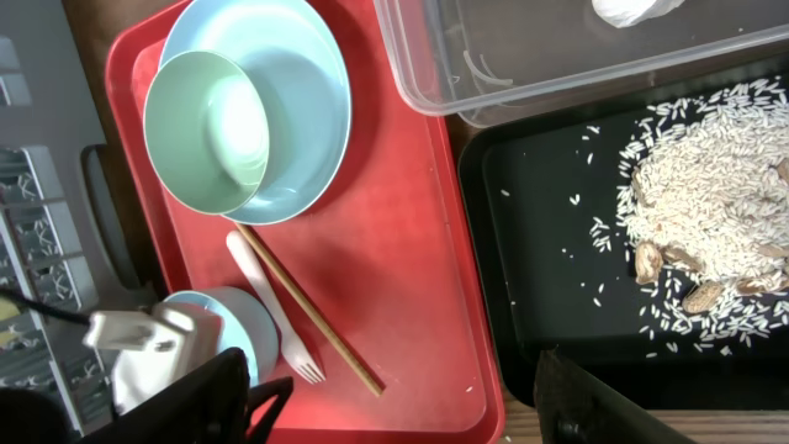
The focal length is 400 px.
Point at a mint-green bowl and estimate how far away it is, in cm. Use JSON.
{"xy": [204, 121], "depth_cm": 34.2}
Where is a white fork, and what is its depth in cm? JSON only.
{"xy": [297, 357], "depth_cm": 35.7}
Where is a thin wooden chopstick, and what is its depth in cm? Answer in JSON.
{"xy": [269, 260], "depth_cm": 35.0}
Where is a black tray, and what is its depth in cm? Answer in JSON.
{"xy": [522, 160], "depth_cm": 26.9}
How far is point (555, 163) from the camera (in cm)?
26.2
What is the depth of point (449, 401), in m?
0.324
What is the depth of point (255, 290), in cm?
36.1
